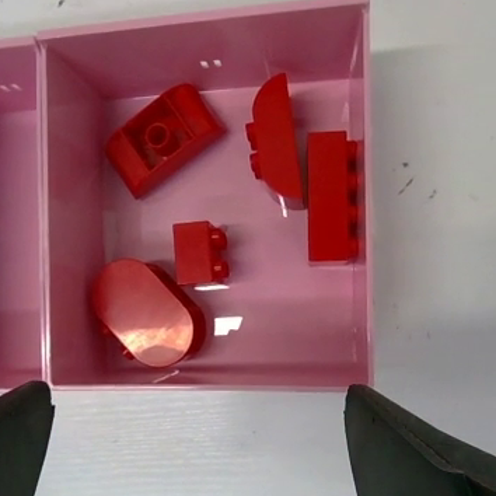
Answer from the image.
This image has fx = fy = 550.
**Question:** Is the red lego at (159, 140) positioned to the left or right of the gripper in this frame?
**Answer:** left

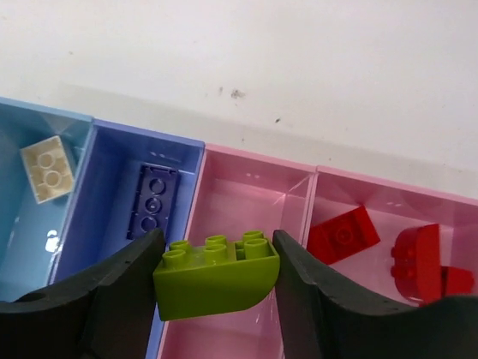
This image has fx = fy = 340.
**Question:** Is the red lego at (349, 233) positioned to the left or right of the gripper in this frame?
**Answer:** right

